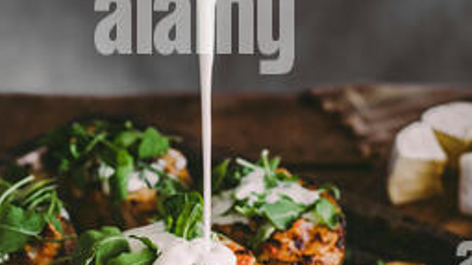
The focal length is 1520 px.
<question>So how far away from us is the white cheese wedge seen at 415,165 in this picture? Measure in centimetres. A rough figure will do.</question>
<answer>81 centimetres</answer>
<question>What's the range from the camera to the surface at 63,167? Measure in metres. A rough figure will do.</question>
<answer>0.77 metres</answer>
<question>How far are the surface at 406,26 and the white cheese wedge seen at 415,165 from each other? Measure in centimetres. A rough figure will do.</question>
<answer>39 centimetres</answer>
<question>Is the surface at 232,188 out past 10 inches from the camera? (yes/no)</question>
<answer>Yes</answer>
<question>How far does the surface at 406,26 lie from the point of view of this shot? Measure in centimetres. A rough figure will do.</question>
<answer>119 centimetres</answer>
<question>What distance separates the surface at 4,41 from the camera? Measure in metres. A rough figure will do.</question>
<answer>1.17 metres</answer>
